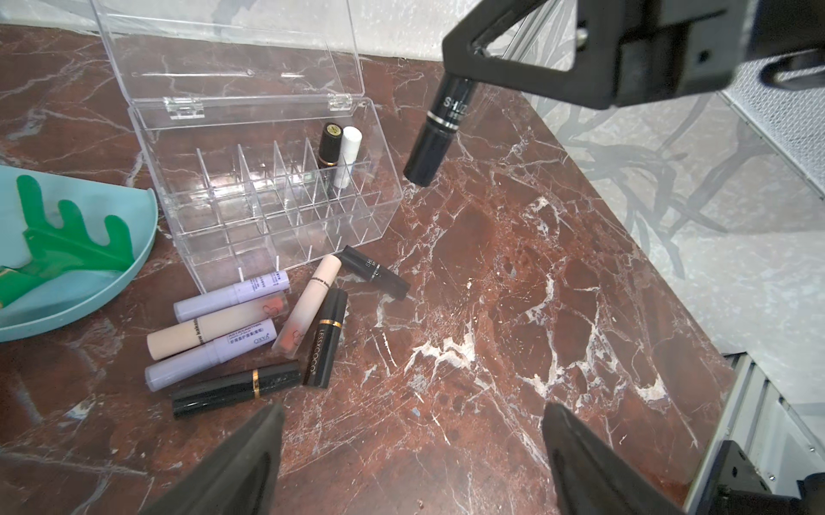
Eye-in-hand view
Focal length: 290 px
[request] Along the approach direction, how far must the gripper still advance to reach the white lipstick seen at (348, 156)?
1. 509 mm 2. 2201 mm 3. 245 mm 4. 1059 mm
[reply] 3
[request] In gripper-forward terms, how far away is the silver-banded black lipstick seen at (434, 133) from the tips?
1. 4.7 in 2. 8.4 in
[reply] 1
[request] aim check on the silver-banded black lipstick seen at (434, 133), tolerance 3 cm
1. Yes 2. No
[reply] 2
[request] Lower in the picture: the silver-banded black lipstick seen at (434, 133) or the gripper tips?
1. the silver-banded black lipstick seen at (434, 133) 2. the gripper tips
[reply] 2
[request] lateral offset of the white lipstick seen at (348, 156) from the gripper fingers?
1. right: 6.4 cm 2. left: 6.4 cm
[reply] 2
